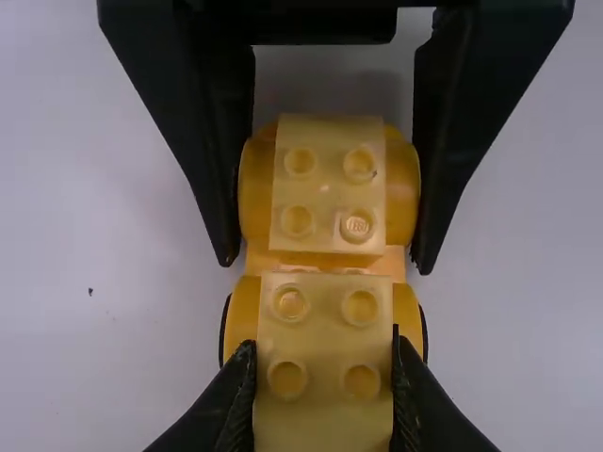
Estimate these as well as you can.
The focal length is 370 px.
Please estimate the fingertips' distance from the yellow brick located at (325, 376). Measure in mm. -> 23
